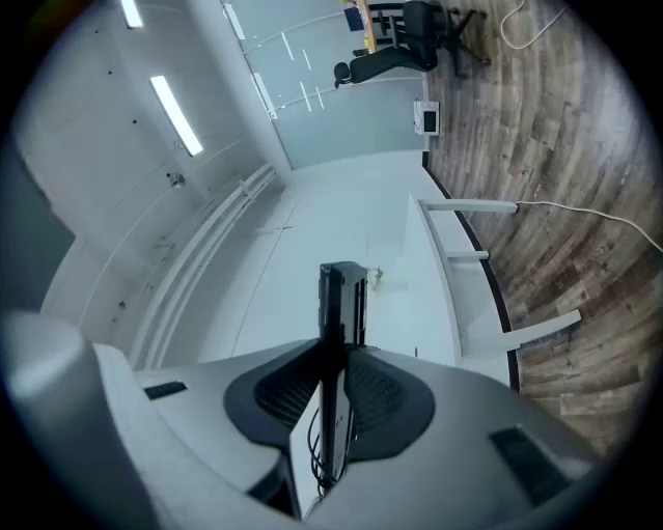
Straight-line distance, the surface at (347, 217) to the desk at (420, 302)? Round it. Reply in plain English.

The vector from the surface at (347, 217) to the desk at (420, 302) has a length of 1.4 m.

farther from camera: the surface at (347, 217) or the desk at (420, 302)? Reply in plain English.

As for the surface at (347, 217) and the desk at (420, 302), the farther away is the surface at (347, 217).

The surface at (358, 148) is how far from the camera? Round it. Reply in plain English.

The z-distance from the camera to the surface at (358, 148) is 2.3 m.

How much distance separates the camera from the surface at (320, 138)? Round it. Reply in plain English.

From where the picture was taken, the surface at (320, 138) is about 2.3 m away.

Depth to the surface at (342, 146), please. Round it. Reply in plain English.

In this image, the depth of the surface at (342, 146) is roughly 2.3 m.

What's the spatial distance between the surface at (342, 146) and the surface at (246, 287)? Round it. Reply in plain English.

The surface at (246, 287) lies at a distance from the surface at (342, 146) of about 2.7 m.

